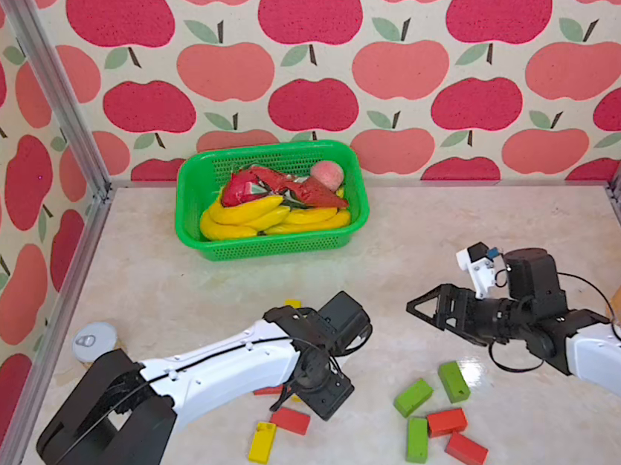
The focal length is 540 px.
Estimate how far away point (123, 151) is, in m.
1.207
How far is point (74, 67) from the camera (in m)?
1.043
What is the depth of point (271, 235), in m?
1.055
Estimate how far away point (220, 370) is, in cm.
53.2
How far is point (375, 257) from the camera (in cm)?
111.1
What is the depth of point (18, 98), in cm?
95.1
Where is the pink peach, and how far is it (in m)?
(331, 173), 1.160 m
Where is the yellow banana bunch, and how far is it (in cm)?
(242, 220), 107.3 cm
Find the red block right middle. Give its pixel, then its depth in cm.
(453, 420), 87.9 cm
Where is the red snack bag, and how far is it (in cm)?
(251, 183), 110.9 cm
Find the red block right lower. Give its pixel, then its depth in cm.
(463, 450), 84.6 cm
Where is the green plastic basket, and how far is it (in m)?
(201, 173), 1.152 m
